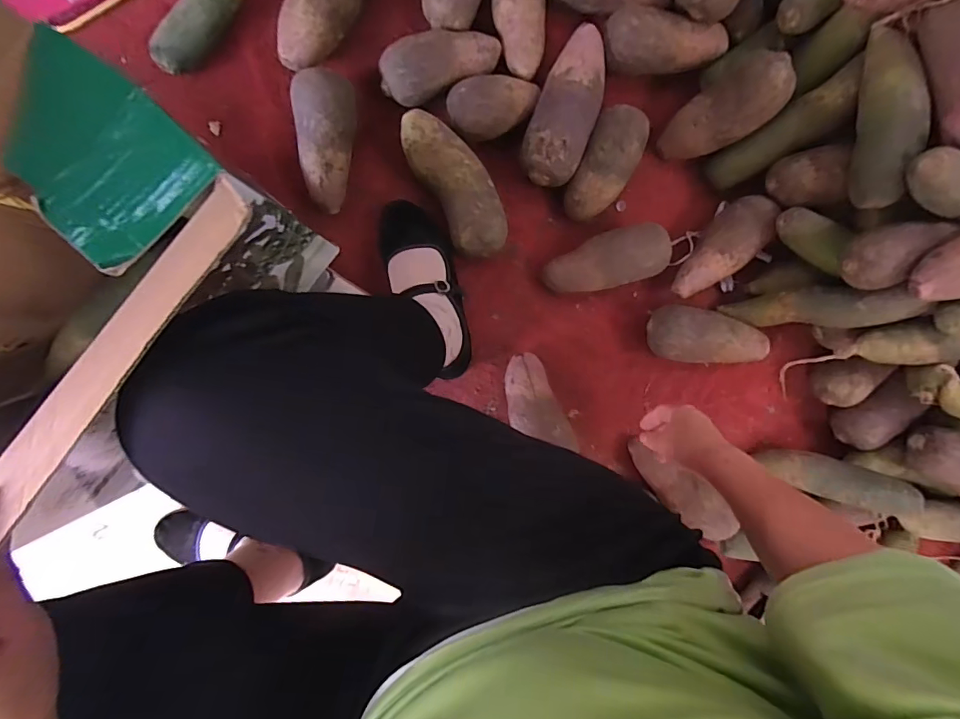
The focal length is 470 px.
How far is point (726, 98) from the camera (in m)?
0.55
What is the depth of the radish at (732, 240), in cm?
62.3
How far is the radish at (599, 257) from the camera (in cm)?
62.4
